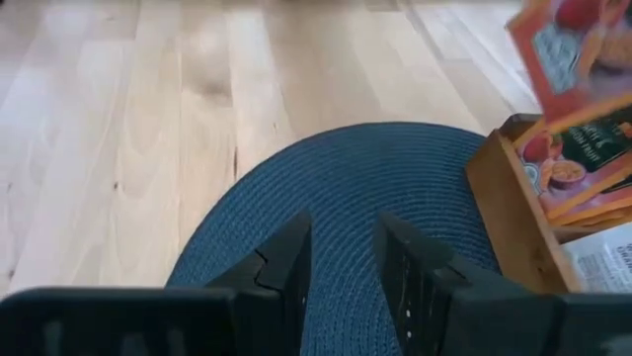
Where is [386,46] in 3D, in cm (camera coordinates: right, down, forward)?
(8.2, -15.4, 37.8)

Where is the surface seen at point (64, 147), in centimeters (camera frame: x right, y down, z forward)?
(-19.8, -2.3, 24.8)

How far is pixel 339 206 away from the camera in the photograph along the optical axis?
0.243 meters

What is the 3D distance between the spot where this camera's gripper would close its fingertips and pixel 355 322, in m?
0.113

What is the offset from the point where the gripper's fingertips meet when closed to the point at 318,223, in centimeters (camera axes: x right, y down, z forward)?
(-1.0, 1.5, 12.3)

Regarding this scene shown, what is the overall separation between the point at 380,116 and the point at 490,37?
23.6 centimetres

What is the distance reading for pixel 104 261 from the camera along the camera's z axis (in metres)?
0.202

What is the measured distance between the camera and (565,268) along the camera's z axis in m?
0.177

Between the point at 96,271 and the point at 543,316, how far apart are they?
234 millimetres

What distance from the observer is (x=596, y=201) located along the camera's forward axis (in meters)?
0.191

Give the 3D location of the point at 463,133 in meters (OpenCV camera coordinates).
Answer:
(0.139, -0.042, 0.302)

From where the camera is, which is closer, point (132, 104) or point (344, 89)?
point (132, 104)

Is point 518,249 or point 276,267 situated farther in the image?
point 518,249

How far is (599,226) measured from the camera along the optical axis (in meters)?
0.191

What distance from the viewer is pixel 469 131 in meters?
0.305

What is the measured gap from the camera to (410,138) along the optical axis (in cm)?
29.1

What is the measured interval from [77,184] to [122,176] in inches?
1.20

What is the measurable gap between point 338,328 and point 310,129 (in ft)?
0.545

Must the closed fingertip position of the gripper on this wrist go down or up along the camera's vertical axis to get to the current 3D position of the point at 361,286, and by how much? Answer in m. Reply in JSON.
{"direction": "down", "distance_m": 0.053}

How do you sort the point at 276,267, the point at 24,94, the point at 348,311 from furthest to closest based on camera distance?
the point at 24,94, the point at 348,311, the point at 276,267

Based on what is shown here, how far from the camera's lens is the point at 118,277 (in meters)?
0.198

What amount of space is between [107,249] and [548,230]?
0.906ft

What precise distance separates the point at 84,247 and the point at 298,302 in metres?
0.196

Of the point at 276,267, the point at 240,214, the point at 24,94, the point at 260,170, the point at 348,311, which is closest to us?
the point at 276,267

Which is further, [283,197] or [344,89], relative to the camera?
[344,89]

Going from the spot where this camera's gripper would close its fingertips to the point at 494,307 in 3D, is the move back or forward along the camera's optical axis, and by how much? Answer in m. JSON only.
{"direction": "back", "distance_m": 0.060}

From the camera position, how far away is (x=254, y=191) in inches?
9.50
